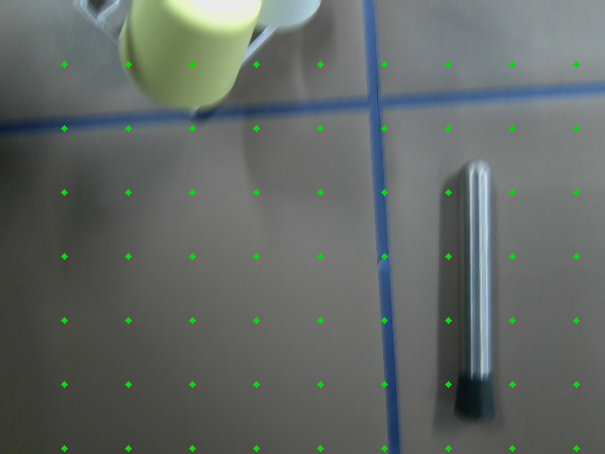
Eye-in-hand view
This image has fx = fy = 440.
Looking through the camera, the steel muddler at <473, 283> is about 36.5 centimeters away.
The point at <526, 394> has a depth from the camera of 37.6 centimeters.
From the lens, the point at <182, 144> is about 36.9 centimeters away.
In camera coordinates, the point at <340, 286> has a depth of 37.4 centimeters.
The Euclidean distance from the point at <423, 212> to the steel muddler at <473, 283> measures 7.1 centimeters.
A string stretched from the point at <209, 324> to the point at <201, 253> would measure 6.2 centimeters.
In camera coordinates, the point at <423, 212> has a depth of 37.1 centimeters.
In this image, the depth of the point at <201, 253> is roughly 37.2 centimeters.
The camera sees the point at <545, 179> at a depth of 36.9 centimeters.
